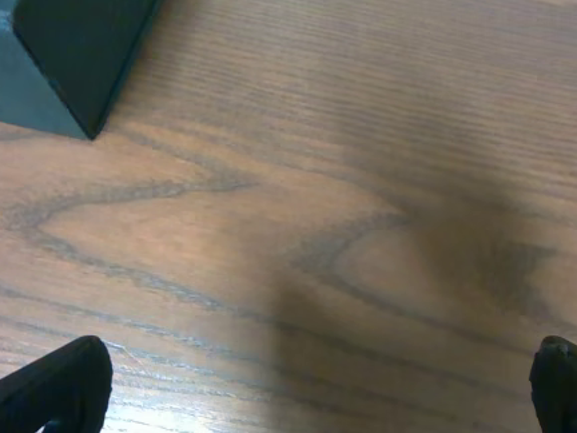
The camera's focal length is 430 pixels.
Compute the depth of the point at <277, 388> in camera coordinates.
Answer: 19.0 cm
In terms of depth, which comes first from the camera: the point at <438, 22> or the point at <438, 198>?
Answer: The point at <438, 198>
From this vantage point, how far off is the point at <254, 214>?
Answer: 21.8 cm
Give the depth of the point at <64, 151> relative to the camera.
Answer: 22.7 cm
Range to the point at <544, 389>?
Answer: 8.7 cm
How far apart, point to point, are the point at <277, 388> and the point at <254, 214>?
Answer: 8.2 cm
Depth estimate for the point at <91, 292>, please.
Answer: 20.2 cm
